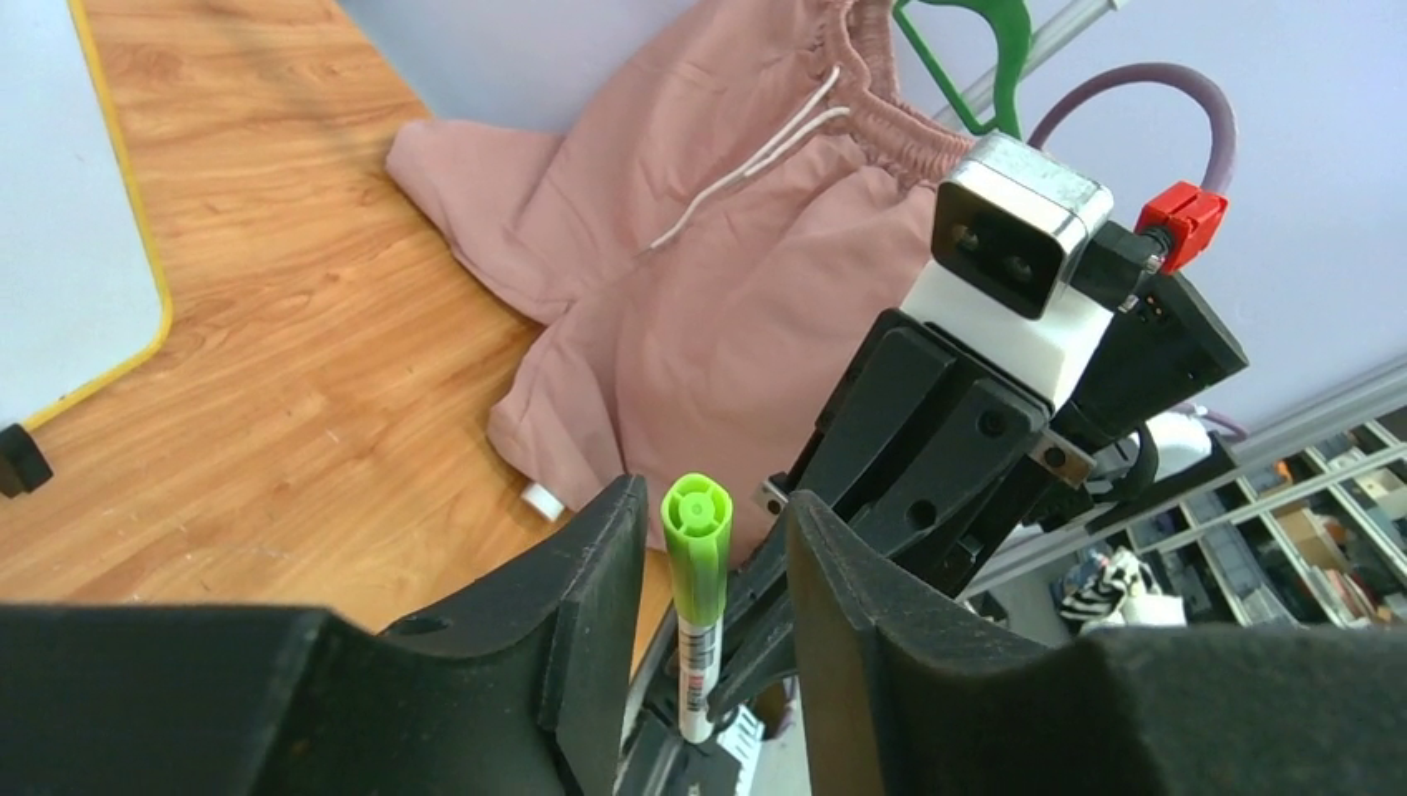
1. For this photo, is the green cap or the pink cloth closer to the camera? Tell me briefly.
The green cap, by the look of it.
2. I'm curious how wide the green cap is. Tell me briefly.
1.1 cm, roughly.
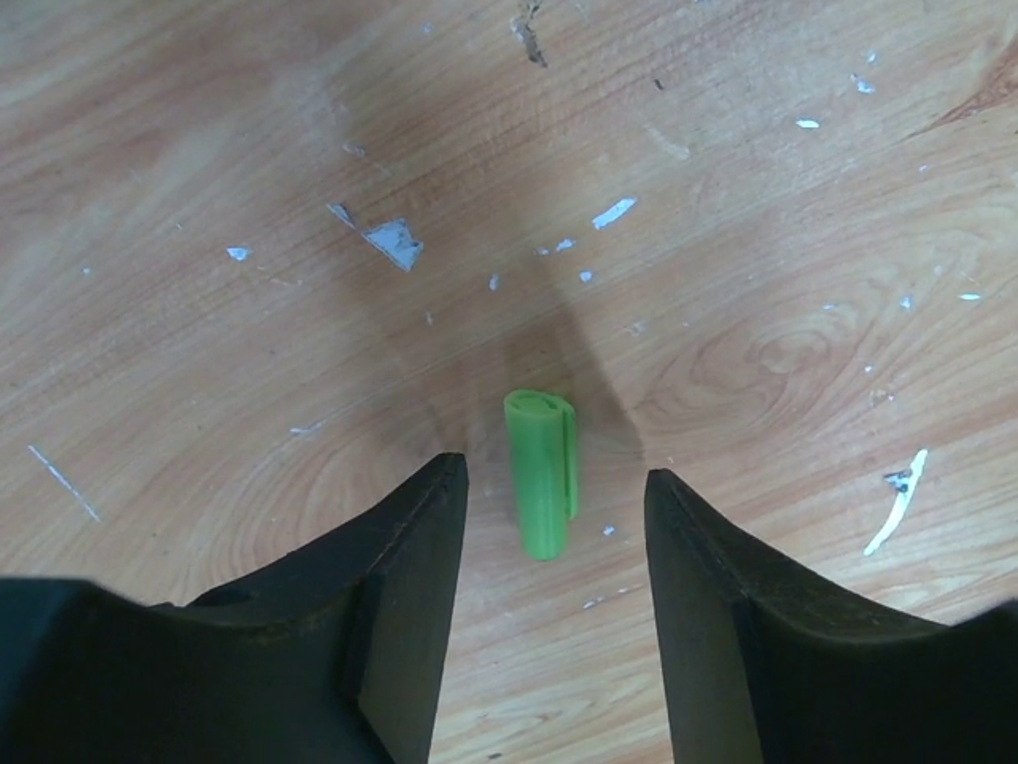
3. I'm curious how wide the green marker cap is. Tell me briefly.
1.4 cm, roughly.
